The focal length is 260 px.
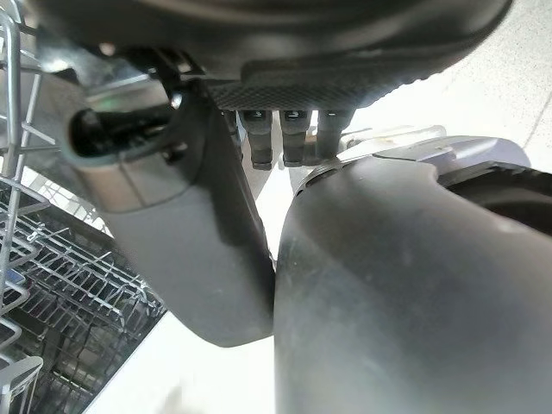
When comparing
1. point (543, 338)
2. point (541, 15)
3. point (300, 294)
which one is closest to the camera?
point (543, 338)

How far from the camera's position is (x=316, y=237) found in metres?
0.070

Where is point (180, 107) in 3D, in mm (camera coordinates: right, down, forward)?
(-17, -19, 47)

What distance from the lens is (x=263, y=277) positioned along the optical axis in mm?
75

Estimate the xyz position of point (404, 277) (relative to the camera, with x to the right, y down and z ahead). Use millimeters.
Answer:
(24, 11, 48)

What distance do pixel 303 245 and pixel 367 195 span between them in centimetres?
2.4

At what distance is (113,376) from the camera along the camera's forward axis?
327 mm

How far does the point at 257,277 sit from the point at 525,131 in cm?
71.2

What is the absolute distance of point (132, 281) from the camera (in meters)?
0.508

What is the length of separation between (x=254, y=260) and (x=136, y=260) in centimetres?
2.8

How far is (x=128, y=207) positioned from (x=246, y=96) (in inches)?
1.60

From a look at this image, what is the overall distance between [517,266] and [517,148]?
0.085 metres

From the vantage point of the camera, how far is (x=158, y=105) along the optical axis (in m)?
0.047

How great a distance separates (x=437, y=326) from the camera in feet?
0.148

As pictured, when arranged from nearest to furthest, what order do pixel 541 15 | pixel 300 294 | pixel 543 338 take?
1. pixel 543 338
2. pixel 300 294
3. pixel 541 15

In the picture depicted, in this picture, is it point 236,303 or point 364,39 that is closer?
point 364,39

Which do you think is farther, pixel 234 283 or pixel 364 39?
pixel 234 283

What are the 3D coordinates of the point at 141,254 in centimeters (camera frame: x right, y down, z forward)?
(-3.1, 0.9, 6.0)

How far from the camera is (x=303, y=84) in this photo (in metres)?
0.062

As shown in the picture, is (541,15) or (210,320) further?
(541,15)

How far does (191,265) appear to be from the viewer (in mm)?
64

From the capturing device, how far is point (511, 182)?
0.081 metres

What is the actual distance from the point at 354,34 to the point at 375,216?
1.48 inches
